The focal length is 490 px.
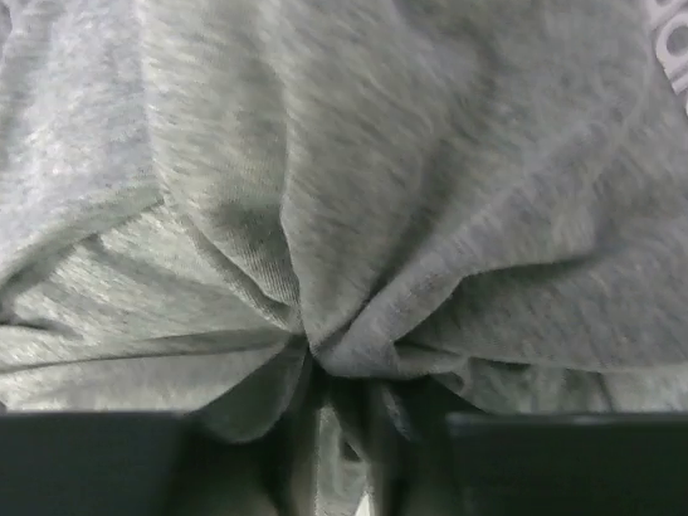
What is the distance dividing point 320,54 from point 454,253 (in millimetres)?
54

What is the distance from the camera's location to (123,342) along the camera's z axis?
0.153m

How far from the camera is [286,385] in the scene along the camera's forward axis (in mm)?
89

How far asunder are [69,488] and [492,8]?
0.122 m

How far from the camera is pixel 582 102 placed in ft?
0.366

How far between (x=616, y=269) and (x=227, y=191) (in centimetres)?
9.5

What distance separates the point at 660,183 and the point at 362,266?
0.072 meters

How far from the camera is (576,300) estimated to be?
4.37 inches

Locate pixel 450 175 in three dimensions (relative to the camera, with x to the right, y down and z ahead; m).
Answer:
(0.025, -0.019, 0.116)

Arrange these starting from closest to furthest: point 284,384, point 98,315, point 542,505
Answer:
point 542,505
point 284,384
point 98,315

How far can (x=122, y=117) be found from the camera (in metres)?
0.148

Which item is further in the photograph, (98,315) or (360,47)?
(98,315)

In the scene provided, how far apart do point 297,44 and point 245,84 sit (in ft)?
0.055

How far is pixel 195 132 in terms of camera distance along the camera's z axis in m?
0.125

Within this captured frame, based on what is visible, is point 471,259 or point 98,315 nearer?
point 471,259

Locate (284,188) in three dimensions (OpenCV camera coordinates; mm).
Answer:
(-14, -17, 118)

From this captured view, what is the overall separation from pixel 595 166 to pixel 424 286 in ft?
0.158

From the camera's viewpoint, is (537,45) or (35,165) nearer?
(537,45)

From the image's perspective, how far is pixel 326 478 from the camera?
123mm

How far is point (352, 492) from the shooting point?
0.127 m

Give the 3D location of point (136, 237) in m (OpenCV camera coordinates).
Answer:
(-0.062, -0.006, 0.147)

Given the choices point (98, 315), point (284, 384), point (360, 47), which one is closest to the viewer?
point (284, 384)

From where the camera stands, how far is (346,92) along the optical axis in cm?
11.1
